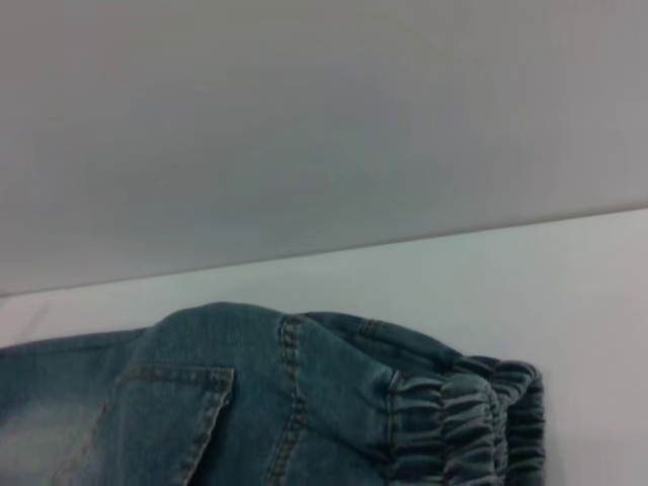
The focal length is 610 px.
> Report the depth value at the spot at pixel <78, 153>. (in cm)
I'd say 38.0cm.
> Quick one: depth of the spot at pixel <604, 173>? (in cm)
I'd say 33.2cm.
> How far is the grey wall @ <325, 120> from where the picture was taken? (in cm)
Around 33.0cm.
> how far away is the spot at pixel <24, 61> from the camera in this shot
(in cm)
Estimated at 33.0cm.
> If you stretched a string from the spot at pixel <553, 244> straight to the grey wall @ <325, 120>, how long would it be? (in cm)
Looks like 14.7cm.
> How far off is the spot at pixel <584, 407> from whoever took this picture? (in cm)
Roughly 28.7cm from the viewpoint.
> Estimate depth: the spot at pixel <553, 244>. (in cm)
The depth is 35.2cm.
